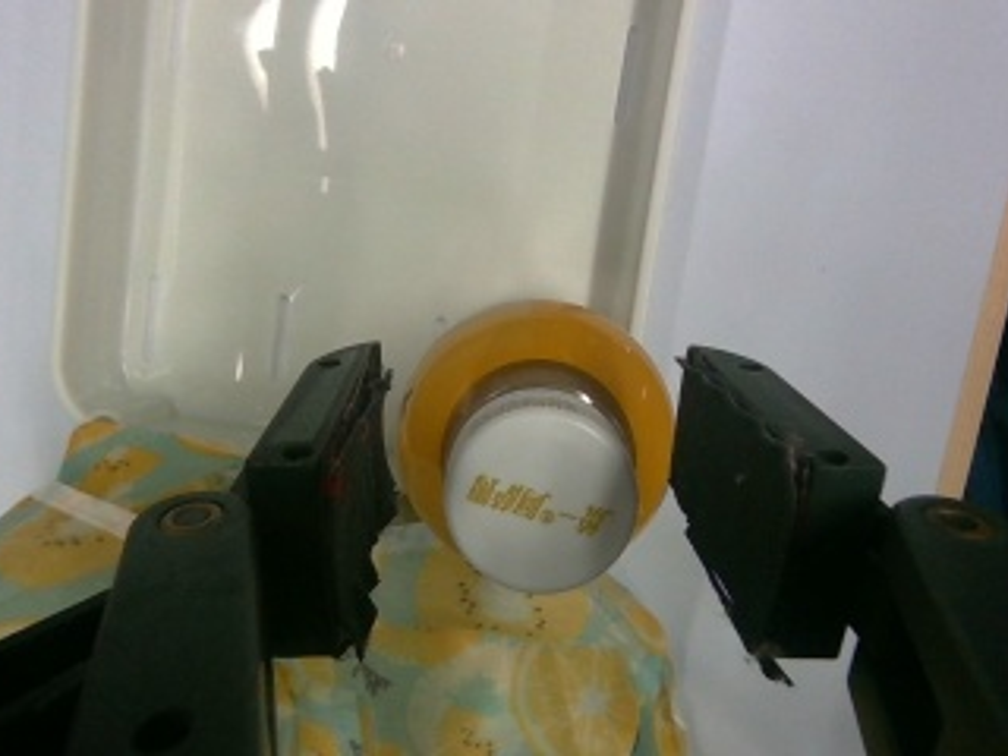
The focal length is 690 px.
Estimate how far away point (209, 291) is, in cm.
27.4
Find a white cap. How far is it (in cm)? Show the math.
Location: (540, 474)
Edges: (445, 489), (634, 489)
Span in the image = 634 − 445 = 189 px
Actual span ≈ 2.8 cm
Distance from the camera = focal length × actual span / span in the image = 690 × 2.8 / 189 = 10.2 cm
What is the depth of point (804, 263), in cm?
25.4
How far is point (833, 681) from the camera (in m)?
0.271
